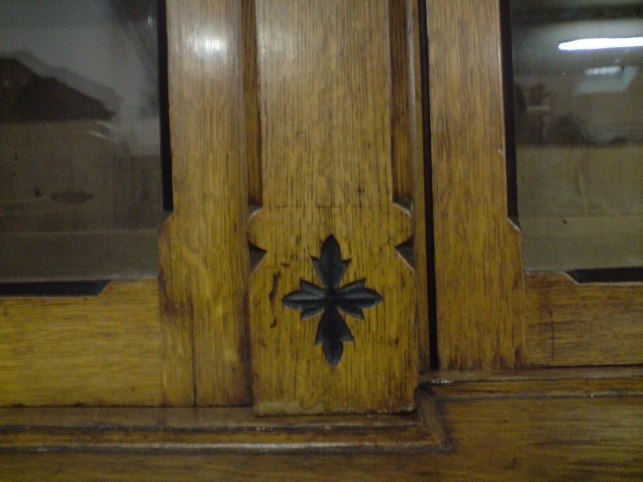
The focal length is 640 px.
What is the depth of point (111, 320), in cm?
40.7
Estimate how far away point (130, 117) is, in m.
0.420
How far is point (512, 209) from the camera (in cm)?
42.3
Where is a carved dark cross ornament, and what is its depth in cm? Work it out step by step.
Position in the image: (332, 300)
Edges: (329, 236), (333, 364)
Size in pixels = sqrt((333 - 329)^2 + (364 - 236)^2) = 128 px
Actual size ≈ 7.5 cm
Depth = focal length * actual size / size in pixels = 640 * 7.5 / 128 = 37.5 cm
